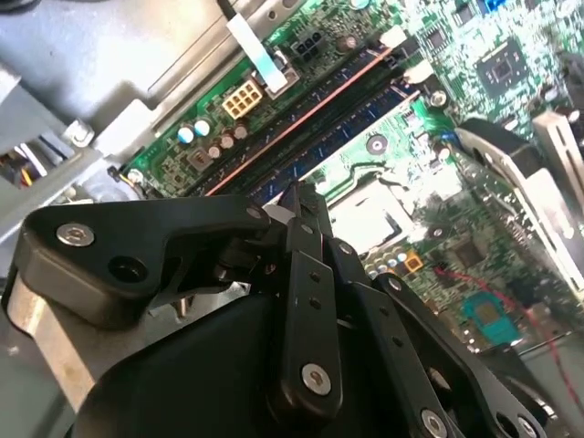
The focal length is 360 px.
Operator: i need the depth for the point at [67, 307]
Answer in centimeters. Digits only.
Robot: 6.5
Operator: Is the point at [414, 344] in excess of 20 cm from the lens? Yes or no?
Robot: no
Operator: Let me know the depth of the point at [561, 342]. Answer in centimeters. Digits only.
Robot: 22.4
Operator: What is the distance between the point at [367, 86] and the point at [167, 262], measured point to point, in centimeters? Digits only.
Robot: 13.8
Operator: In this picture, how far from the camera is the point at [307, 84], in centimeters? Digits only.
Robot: 18.2
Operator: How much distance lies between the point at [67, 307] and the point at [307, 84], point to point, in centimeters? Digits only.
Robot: 15.2
